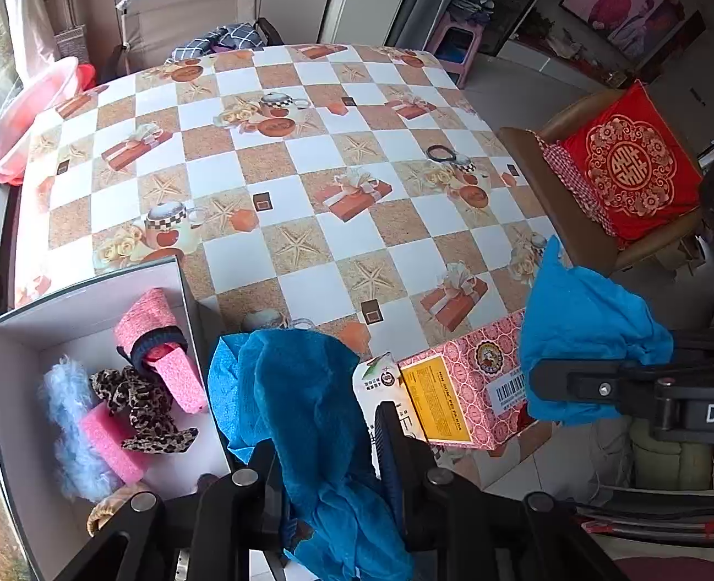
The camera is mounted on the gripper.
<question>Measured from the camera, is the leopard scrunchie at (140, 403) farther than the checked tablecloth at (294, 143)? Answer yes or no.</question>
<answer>no</answer>
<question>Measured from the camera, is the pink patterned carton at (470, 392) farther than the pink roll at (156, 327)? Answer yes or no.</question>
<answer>no</answer>
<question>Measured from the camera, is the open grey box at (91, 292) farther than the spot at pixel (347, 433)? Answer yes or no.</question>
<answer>yes</answer>
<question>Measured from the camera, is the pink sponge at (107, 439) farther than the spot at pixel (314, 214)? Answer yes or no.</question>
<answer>no</answer>
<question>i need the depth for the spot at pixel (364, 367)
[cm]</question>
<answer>27 cm</answer>
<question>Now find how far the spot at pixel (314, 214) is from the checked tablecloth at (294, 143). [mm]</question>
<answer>119 mm</answer>
